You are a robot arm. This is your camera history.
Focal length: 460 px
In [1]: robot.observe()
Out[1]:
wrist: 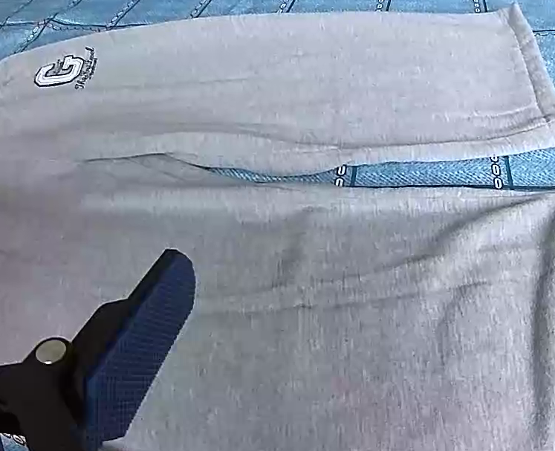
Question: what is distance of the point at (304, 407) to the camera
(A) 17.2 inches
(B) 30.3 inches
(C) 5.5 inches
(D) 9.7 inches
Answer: (D) 9.7 inches

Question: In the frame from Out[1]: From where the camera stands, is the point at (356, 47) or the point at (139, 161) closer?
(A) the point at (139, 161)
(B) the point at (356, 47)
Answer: (A) the point at (139, 161)

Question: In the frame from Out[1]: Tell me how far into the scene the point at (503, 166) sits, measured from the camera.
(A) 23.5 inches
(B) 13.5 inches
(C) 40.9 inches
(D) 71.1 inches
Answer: (B) 13.5 inches

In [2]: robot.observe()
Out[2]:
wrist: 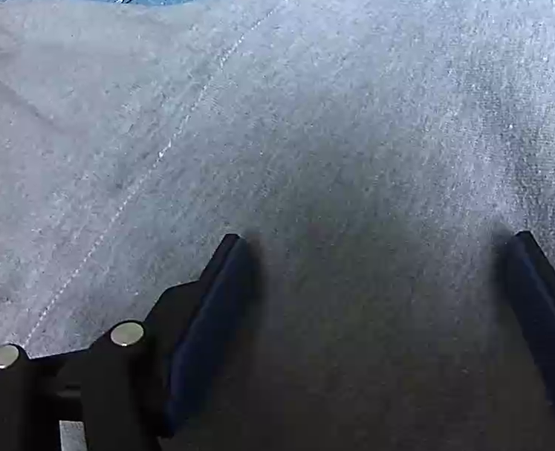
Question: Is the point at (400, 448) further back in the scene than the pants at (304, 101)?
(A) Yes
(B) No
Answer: (B) No

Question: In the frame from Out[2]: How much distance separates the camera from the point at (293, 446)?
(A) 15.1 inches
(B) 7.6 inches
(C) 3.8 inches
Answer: (C) 3.8 inches

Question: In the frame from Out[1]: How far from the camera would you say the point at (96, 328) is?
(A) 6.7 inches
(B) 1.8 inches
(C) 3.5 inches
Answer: (C) 3.5 inches

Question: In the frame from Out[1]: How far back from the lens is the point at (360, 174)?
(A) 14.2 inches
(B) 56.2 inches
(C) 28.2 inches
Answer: (A) 14.2 inches

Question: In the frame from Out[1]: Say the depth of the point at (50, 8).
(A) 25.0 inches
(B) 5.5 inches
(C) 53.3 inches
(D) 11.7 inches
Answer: (A) 25.0 inches

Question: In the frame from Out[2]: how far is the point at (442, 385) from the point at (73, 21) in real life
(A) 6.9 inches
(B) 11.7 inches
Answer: (B) 11.7 inches

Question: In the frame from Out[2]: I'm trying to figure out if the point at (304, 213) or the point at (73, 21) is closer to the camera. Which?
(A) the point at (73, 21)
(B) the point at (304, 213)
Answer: (B) the point at (304, 213)

